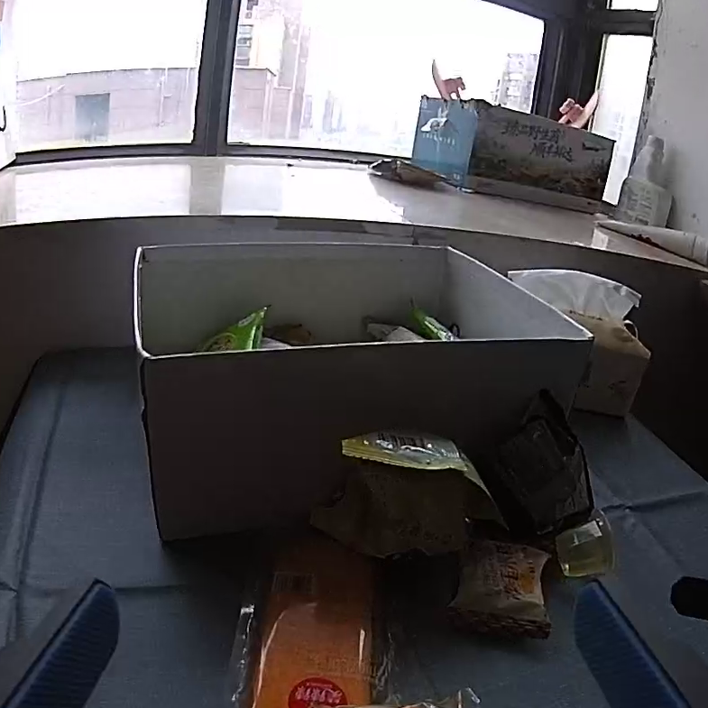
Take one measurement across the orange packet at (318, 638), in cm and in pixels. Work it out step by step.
Real size ≈ 5.6 cm
Opposite edges: (260, 630), (373, 647)
Apparent size = √((373 - 260)² + (647 - 630)²) = 114 px
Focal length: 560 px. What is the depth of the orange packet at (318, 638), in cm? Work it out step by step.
Depth = focal length × real size / apparent size = 560 × 5.6 / 114 = 27.5 cm
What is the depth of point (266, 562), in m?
0.311
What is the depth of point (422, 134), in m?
0.962
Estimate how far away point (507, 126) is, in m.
0.799
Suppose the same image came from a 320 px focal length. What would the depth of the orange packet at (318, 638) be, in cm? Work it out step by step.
Depth = focal length × real size / apparent size = 320 × 5.6 / 114 = 15.7 cm
